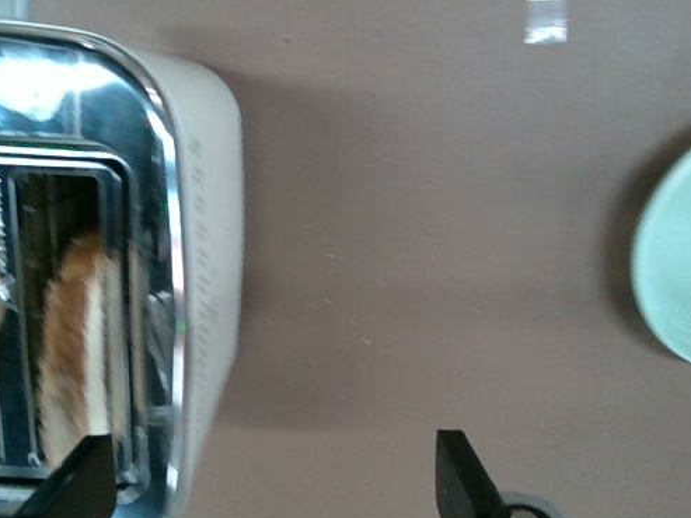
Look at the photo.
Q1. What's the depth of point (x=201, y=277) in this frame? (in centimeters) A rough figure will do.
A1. 25

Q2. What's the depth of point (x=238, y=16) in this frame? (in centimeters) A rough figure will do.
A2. 36

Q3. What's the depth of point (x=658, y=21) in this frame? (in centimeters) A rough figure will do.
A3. 38

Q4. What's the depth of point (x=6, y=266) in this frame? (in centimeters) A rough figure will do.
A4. 22

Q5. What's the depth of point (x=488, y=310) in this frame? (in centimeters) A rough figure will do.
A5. 43

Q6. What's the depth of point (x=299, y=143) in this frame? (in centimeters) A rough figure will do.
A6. 39

